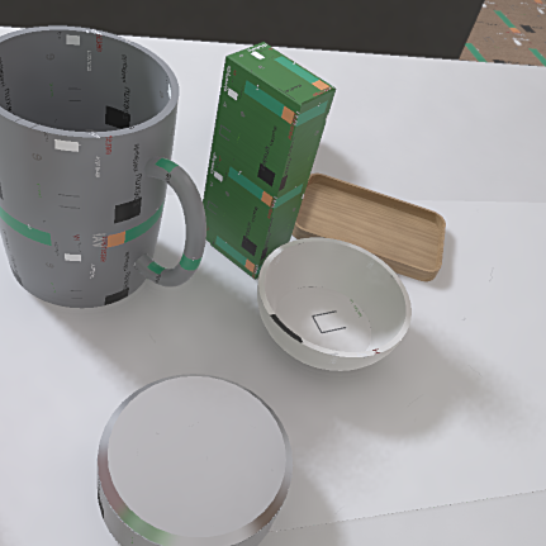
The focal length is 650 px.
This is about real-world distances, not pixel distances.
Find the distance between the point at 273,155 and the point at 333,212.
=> ~12.9 cm.
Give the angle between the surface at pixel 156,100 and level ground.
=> ~89 deg.
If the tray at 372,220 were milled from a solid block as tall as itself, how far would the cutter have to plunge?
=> ~0.8 cm.
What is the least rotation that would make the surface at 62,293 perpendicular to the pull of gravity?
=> ~84 deg.
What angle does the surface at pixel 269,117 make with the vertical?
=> ~0 deg.
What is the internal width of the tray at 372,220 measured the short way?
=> ~6.3 cm.
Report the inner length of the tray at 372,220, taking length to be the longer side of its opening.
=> ~10.2 cm.
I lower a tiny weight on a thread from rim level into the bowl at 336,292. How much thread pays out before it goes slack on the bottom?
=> ~2.8 cm.
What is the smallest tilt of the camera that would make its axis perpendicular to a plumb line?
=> ~45 deg.
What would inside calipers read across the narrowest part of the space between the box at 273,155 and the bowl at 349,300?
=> ~0.9 cm.
